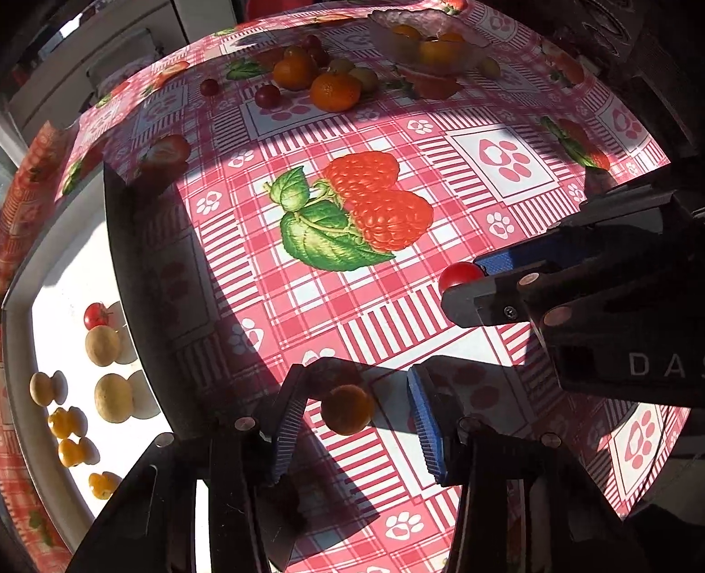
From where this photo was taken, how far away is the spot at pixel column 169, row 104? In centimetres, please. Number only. 21.1
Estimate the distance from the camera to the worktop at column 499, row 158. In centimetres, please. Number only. 16.9
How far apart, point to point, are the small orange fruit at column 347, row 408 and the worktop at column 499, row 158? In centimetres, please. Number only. 19.3
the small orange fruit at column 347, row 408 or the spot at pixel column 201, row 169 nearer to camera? small orange fruit at column 347, row 408
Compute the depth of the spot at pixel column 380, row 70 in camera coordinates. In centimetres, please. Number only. 21.0
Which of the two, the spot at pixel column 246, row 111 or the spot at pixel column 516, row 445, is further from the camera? spot at pixel column 246, row 111
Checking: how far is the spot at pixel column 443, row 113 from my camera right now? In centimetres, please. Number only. 18.6
